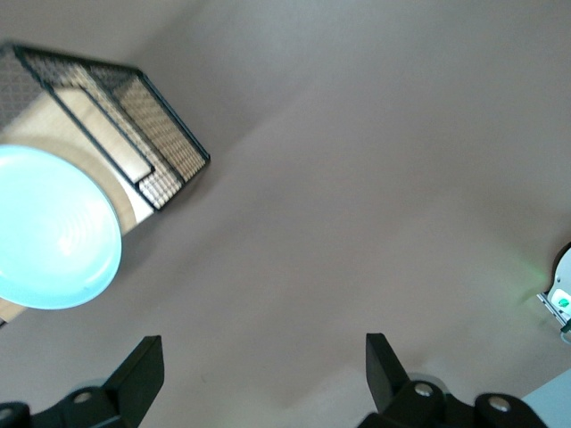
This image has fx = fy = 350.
Is the plate at x=60, y=232 less than 42 cm away from the gripper tips or not? Return JSON.
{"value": true}
